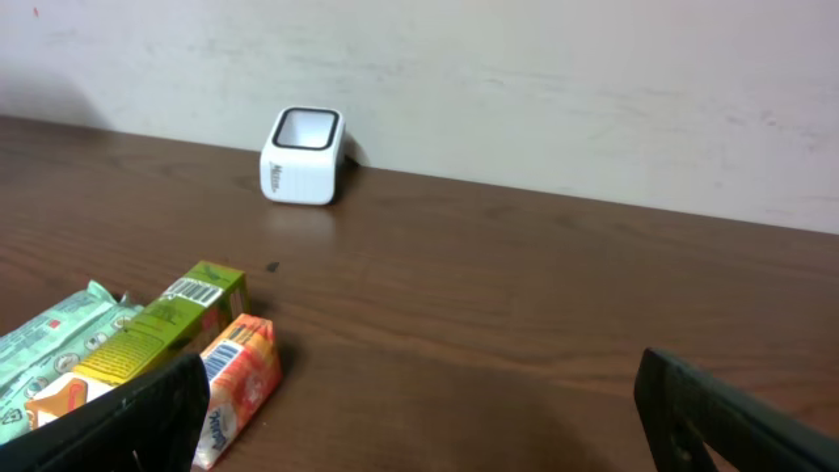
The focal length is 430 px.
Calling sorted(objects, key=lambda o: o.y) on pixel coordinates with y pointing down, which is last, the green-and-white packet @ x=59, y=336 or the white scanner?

The green-and-white packet

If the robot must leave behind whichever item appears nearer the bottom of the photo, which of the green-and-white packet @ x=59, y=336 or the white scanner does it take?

The white scanner

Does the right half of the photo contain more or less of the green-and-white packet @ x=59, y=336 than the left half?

Less

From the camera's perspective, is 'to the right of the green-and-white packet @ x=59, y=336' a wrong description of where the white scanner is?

No

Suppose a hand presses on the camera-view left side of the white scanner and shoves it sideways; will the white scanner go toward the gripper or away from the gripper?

Toward the gripper

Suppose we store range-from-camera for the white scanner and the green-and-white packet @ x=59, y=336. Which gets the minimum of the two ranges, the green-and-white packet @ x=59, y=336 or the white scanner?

The green-and-white packet

